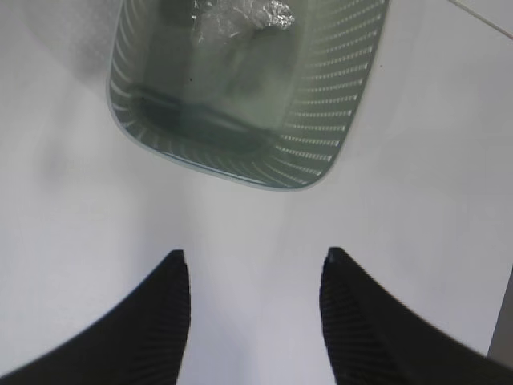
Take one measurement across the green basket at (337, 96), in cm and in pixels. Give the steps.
Real size ≈ 16.0 cm
Edge pixels: (107, 95), (361, 95)
Size in the image = 361 − 107 = 254 px
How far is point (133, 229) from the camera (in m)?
0.308
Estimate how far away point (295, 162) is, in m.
0.291
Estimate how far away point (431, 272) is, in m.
0.405
